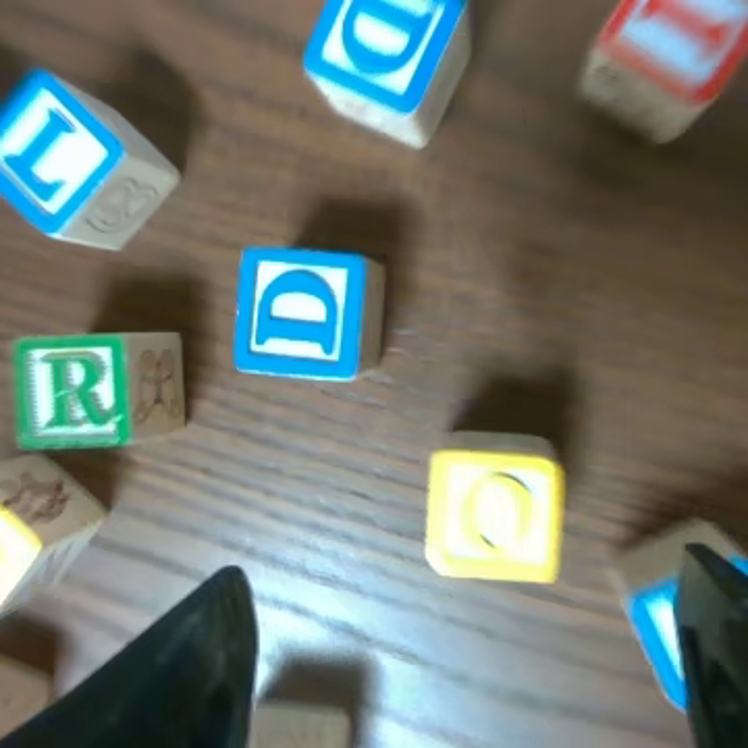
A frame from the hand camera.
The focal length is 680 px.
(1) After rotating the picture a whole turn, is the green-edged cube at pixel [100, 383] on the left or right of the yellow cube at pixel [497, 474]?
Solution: left
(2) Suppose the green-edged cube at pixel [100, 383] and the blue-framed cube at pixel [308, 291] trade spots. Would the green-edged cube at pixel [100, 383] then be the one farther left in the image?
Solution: no
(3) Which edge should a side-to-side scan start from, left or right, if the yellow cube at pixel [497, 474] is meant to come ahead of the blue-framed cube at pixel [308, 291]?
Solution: right
